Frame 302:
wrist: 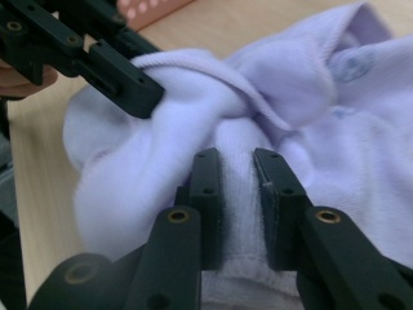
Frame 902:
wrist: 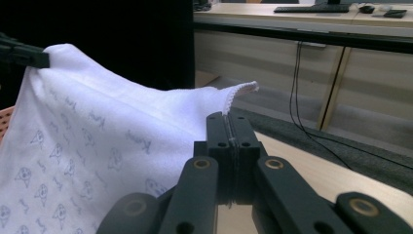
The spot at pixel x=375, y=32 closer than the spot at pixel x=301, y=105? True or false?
true
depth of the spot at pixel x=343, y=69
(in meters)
1.233 m
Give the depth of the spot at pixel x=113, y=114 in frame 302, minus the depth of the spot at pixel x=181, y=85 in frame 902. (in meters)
-1.459 m
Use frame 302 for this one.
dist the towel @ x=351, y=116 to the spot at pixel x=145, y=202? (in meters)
0.133 m
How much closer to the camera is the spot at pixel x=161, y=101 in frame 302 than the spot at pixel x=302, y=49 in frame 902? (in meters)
1.177 m
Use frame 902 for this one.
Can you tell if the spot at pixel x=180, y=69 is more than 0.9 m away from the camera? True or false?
true
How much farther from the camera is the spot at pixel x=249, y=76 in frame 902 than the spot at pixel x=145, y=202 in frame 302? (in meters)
1.551 m
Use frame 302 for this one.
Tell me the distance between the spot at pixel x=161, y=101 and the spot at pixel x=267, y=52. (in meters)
0.061 m
